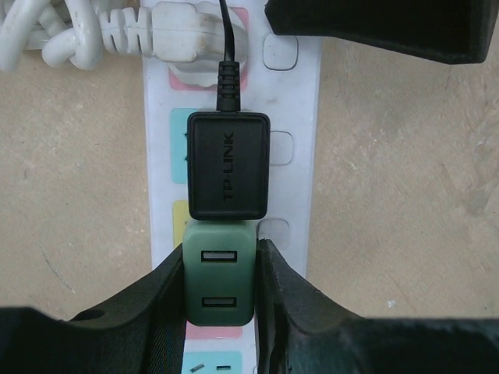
(1) In OpenGL-style texture coordinates with v = 0 at the bottom of the image, which has the smaller v, the white power strip or the green USB charger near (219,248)?
Solution: The green USB charger.
(2) For a loop over y counting up from 0 in top-left-origin pixel coordinates, which is reached first, the white power strip or the green USB charger?
Solution: The white power strip.
